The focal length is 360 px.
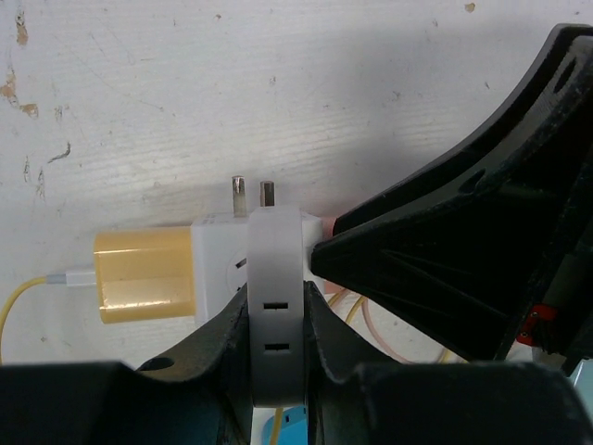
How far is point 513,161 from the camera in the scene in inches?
3.79

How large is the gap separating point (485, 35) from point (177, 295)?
0.763 ft

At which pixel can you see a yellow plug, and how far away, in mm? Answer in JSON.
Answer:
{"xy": [144, 273], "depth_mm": 167}

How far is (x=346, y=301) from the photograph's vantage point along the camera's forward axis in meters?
0.23

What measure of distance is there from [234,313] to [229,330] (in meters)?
0.01

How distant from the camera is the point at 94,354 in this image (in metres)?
0.22

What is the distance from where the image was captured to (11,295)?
20.7 centimetres

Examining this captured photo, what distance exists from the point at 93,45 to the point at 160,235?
0.12 meters

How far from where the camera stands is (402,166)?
22.3 cm

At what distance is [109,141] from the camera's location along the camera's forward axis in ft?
0.67

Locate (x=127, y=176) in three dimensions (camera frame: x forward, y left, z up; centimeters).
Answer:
(20.6, 10.0, 2.8)

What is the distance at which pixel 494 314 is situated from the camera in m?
0.12

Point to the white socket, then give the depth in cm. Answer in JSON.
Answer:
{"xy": [220, 248], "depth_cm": 15.4}

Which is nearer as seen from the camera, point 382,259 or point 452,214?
point 452,214

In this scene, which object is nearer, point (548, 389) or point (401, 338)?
point (548, 389)

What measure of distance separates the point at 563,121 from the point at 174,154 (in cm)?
18.4

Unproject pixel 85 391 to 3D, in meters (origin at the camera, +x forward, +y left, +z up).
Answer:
(0.035, 0.021, -0.016)

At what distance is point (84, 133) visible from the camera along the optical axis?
0.658ft

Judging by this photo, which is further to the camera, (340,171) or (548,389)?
(340,171)
